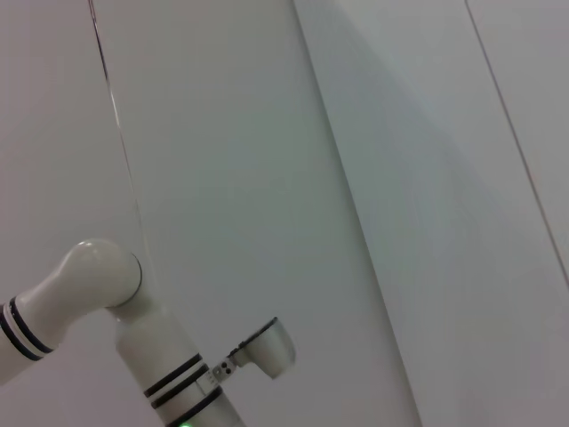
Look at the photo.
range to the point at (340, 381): 36.6 in
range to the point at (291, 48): 43.3 in
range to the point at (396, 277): 35.9 in
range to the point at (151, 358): 20.1 in
